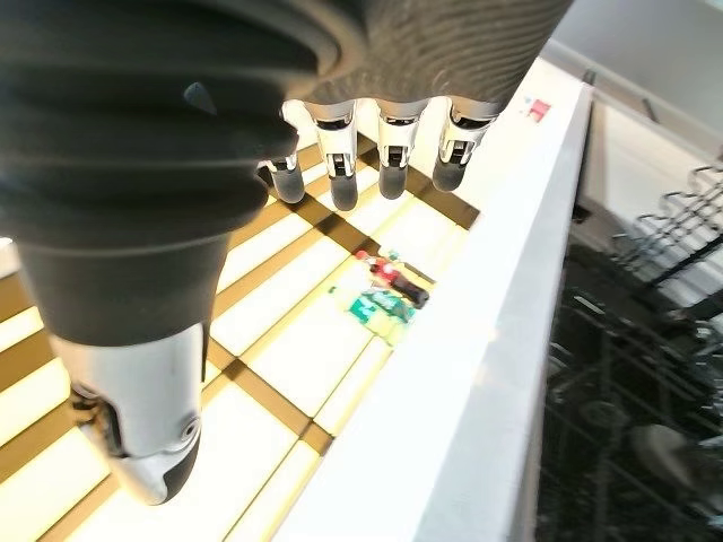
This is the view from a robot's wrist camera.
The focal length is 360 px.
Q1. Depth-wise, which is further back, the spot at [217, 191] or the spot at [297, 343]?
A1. The spot at [297, 343]

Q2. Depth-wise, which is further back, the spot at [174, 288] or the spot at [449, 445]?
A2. The spot at [449, 445]

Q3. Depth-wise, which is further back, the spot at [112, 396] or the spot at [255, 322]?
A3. The spot at [255, 322]

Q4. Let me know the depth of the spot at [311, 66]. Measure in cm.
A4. About 6.3cm

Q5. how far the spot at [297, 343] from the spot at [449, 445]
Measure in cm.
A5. About 72.0cm

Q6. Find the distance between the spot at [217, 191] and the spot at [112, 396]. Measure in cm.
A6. About 4.2cm

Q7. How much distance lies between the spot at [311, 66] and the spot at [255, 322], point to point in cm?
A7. About 85.0cm

